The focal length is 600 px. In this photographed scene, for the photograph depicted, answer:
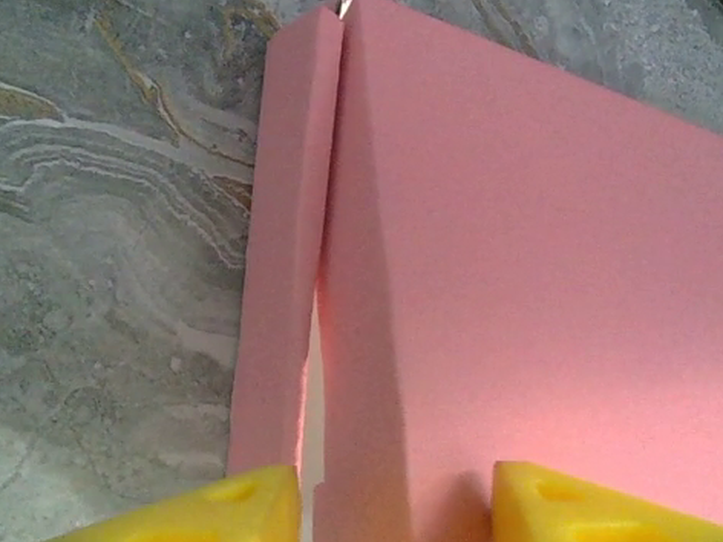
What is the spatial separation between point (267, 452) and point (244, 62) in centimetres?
8.1

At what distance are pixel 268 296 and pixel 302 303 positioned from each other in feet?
0.040

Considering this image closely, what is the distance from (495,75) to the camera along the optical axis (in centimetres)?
12.7

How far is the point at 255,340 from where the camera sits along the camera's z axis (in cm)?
12.2

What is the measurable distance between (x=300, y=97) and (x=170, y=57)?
0.029 meters

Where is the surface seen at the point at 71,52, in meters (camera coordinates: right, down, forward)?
(-0.053, -0.040, 0.111)

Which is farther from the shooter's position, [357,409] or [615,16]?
[615,16]

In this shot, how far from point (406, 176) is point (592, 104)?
0.065 meters

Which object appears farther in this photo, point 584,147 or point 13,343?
point 584,147

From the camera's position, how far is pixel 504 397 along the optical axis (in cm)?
10.8

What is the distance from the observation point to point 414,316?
0.102 m

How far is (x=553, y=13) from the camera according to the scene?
0.182 metres

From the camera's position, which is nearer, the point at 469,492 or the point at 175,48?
the point at 469,492

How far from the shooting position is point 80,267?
0.114 meters

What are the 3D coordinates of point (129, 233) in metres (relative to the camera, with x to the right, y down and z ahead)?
(-0.045, -0.007, 0.118)

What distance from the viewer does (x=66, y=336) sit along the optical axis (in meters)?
0.113

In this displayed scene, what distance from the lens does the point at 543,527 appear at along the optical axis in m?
0.068

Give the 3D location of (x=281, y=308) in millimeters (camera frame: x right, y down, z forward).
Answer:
(-15, 7, 115)

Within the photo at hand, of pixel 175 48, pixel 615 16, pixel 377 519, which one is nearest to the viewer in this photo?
pixel 377 519

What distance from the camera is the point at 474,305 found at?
10.9 centimetres

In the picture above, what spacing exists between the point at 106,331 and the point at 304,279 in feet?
0.131

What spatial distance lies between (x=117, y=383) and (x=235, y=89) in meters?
0.065

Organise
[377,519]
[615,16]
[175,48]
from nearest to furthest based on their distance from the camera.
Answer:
[377,519]
[175,48]
[615,16]
